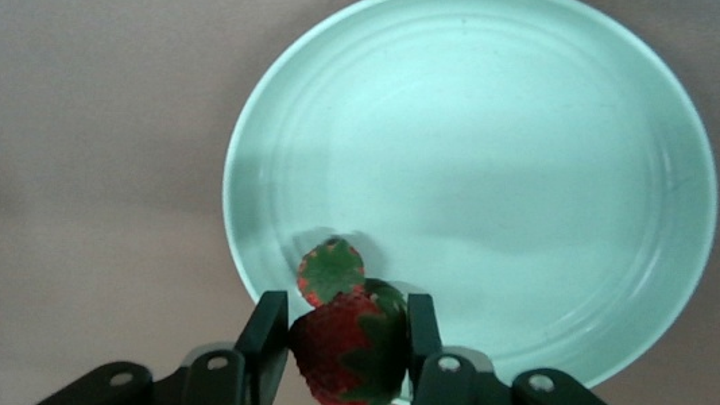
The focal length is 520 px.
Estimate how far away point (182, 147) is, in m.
0.247
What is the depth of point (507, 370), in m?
0.251
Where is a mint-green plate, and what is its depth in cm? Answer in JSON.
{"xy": [507, 154], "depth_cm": 22.4}
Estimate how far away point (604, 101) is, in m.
0.207
